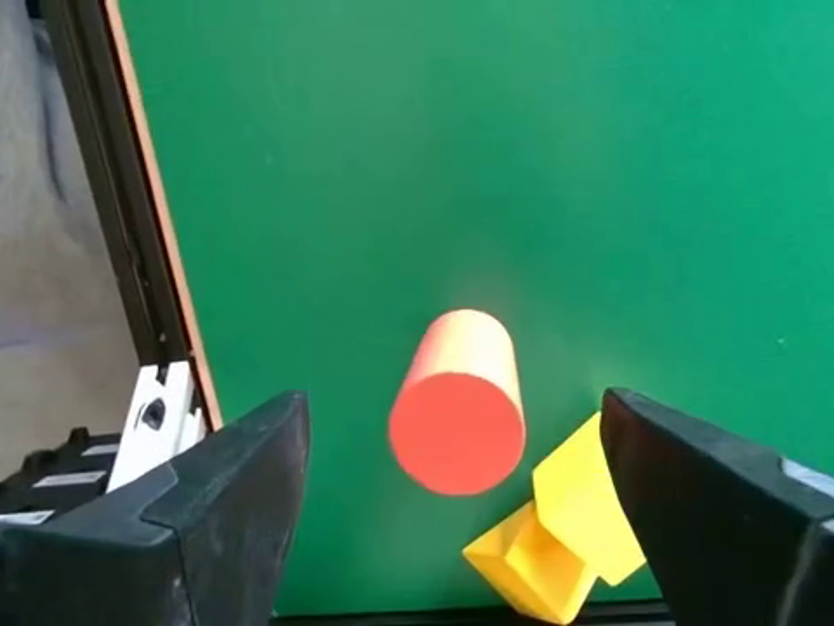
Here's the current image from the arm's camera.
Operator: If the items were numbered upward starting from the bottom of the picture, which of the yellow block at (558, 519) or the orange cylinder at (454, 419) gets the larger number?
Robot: The orange cylinder.
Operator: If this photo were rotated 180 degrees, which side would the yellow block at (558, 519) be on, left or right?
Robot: Left.
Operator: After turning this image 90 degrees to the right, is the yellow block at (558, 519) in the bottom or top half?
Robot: Bottom.
